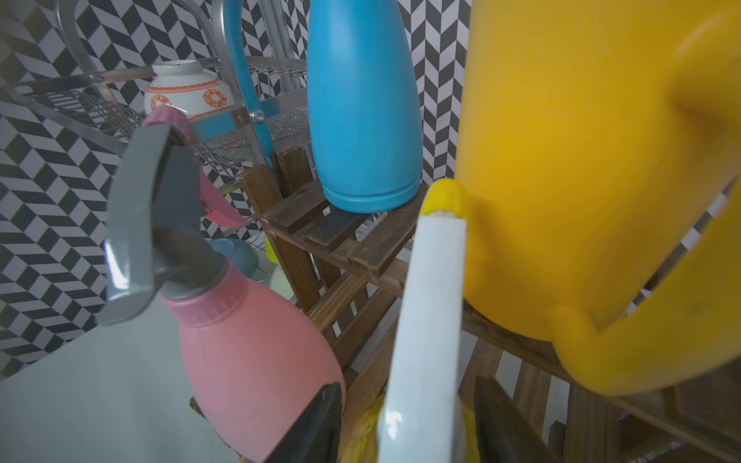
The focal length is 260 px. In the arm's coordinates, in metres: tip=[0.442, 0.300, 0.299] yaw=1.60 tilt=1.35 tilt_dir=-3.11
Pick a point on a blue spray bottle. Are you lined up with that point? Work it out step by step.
Blue spray bottle: at (361, 100)
Spot straight below the gripper: (402, 391)
Gap right in the image ≈ -0.019 m
Gap up in the image ≈ 0.128 m
Image right, in the arm's axes = (cos(yaw), sin(yaw)) = (cos(1.60), sin(1.60)) = (-0.029, 1.000)
Image up, in the arm's axes = (-sin(yaw), cos(yaw)) = (-1.000, -0.029)
Move = gap right × image right + gap up × image up = -0.019 × (-0.029, 1.000) + 0.128 × (-1.000, -0.029) = (-0.127, -0.023) m
Goal = tip + move = (0.442, 0.300) + (-0.127, -0.023) = (0.315, 0.277) m
Distance to move = √((-0.127)² + (-0.023)²) = 0.129 m
Lined up (within 0.02 m)? 0.129 ≥ 0.02, so no
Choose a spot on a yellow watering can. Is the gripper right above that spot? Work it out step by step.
Yellow watering can: at (581, 159)
Spot straight below the gripper: (402, 391)
Gap right in the image ≈ 0.055 m
Gap up in the image ≈ 0.034 m
Image right, in the arm's axes = (cos(yaw), sin(yaw)) = (cos(1.60), sin(1.60)) = (-0.029, 1.000)
Image up, in the arm's axes = (-sin(yaw), cos(yaw)) = (-1.000, -0.029)
Move = gap right × image right + gap up × image up = 0.055 × (-0.029, 1.000) + 0.034 × (-1.000, -0.029) = (-0.036, 0.054) m
Goal = tip + move = (0.442, 0.300) + (-0.036, 0.054) = (0.406, 0.354) m
Distance to move = √((-0.036)² + 0.054²) = 0.065 m
Lined up (within 0.02 m)? 0.065 ≥ 0.02, so no
